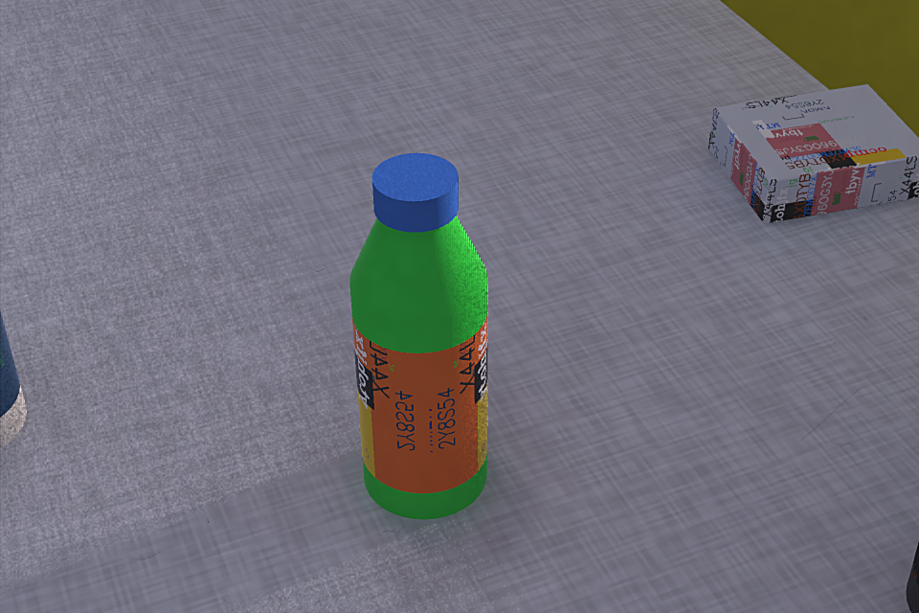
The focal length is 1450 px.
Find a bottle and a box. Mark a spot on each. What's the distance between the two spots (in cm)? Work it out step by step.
Bottle: pixel (420, 344), depth ≈ 51.8 cm
Box: pixel (816, 152), depth ≈ 73.1 cm
Difference in the image plane ≈ 21.4 cm
Depth difference = 73.1 - 51.8 = 21.3 cm
Distance = sqrt(difference in the image plane^2 + depth difference^2) = sqrt(21.4^2 + 21.3^2) = 30.2 cm
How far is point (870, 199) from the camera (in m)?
0.737
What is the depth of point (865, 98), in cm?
77.1
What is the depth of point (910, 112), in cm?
115.1
